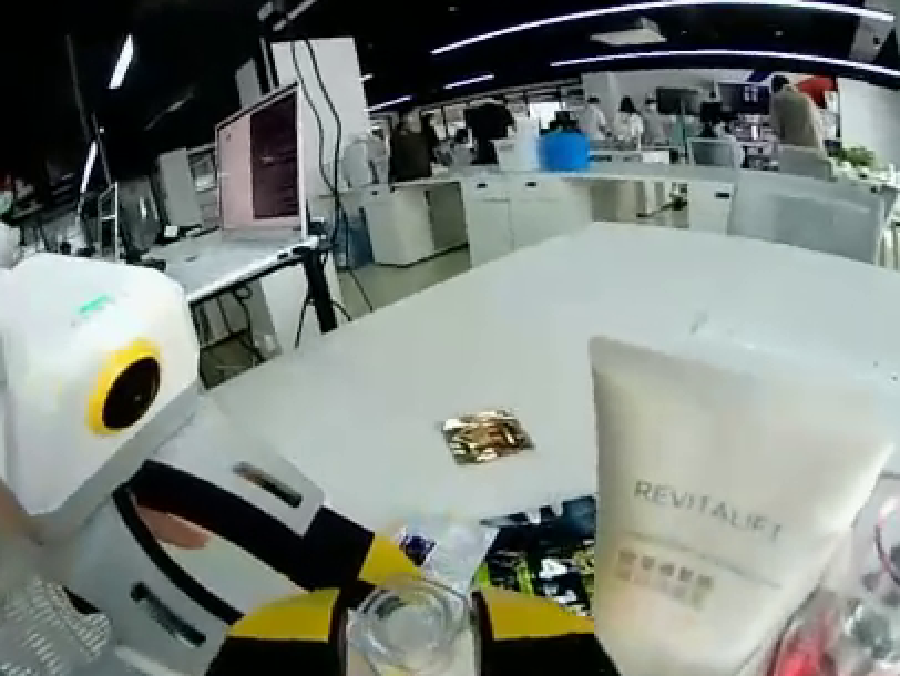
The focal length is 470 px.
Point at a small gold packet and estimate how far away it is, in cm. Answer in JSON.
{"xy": [488, 439], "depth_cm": 37.4}
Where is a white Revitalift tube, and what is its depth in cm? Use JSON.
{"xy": [717, 521], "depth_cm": 7.0}
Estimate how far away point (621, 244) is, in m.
0.849
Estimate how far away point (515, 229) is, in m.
2.756
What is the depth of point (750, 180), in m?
0.878
